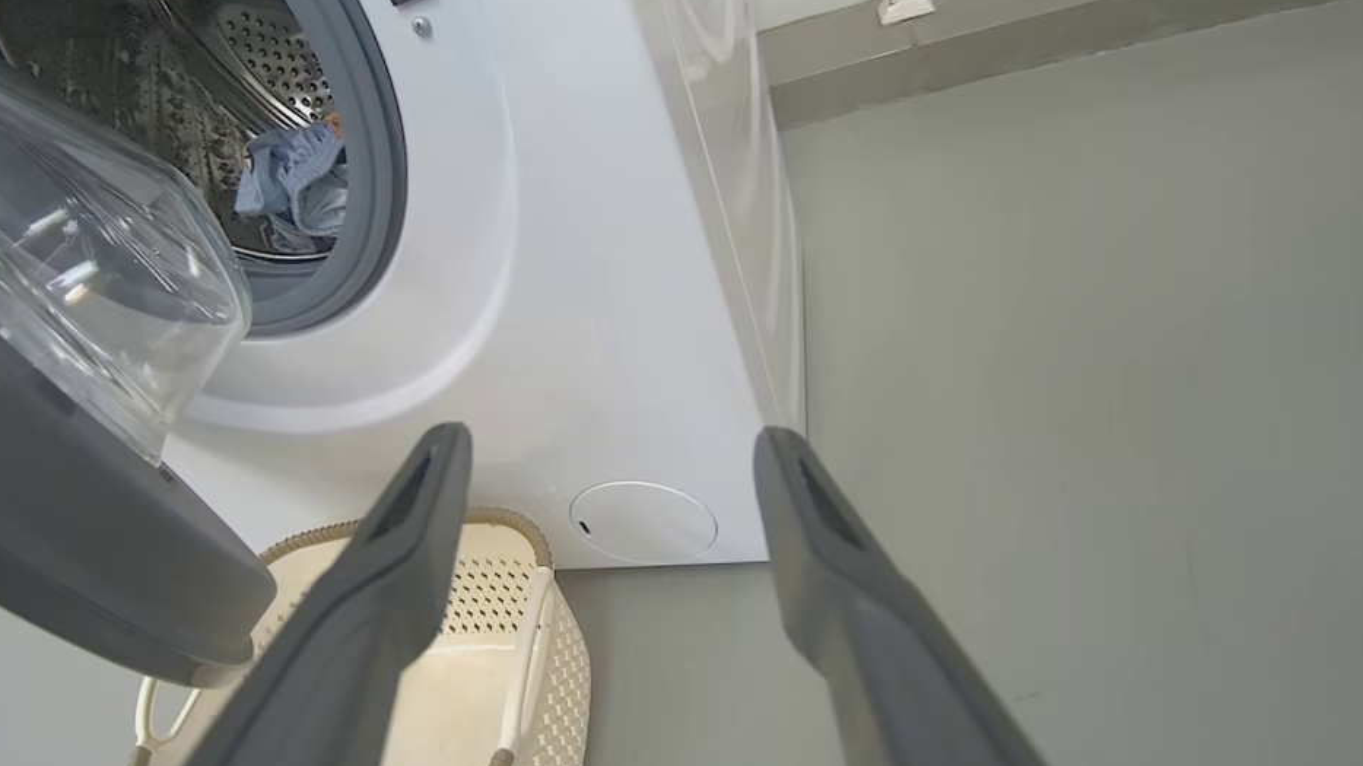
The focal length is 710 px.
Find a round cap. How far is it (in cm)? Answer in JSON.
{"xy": [641, 520], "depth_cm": 48.2}
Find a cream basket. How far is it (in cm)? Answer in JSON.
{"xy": [475, 680], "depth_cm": 54.5}
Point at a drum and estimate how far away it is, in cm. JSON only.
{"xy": [273, 50], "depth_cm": 62.6}
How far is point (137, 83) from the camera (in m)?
0.582
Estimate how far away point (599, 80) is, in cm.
29.2
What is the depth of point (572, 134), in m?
0.310
